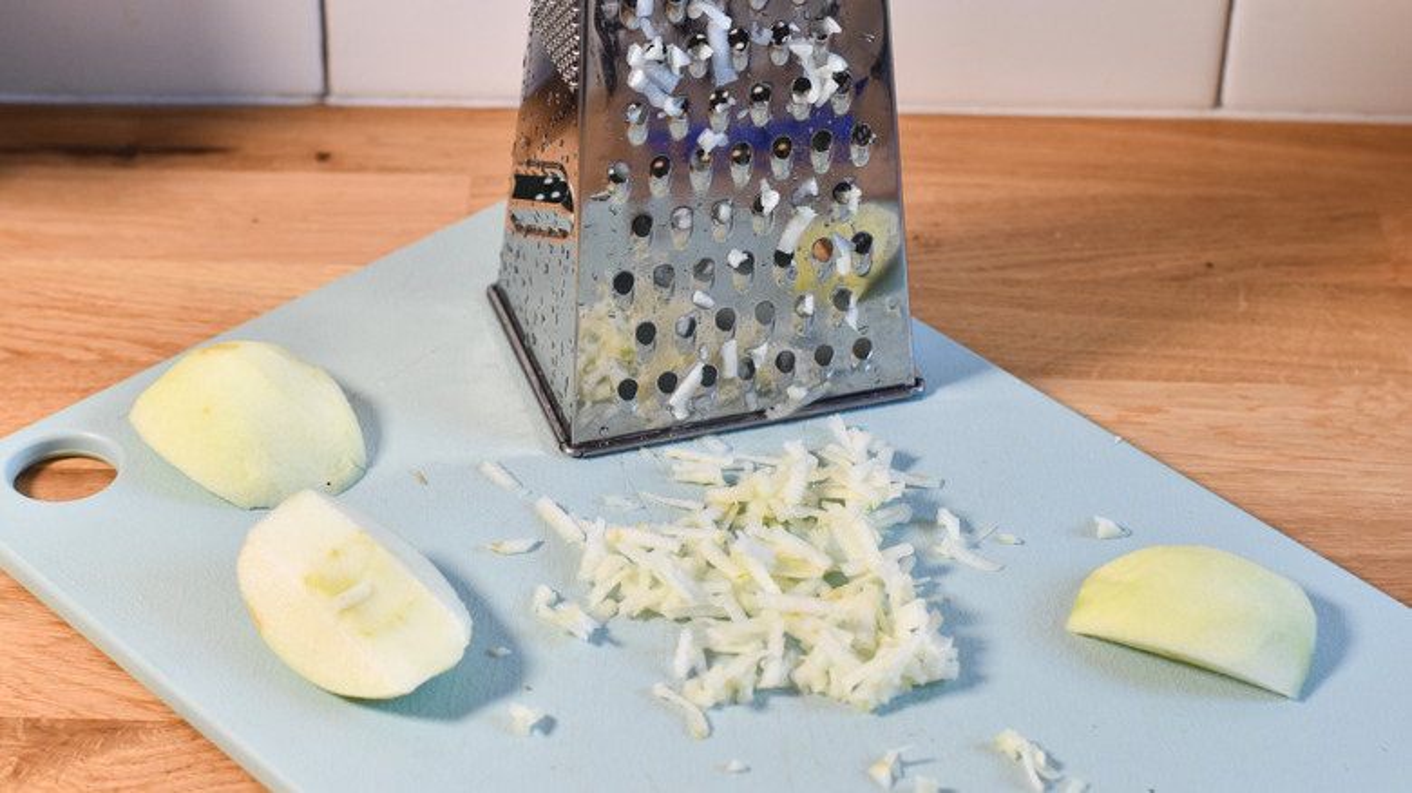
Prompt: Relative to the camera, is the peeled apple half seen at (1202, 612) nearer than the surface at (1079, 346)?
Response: Yep

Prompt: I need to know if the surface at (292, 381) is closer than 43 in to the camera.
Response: Yep

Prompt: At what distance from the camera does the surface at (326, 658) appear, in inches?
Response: 25.6 in

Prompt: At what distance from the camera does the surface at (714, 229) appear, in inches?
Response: 29.6 in

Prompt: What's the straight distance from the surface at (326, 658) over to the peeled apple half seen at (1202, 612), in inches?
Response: 9.6 in

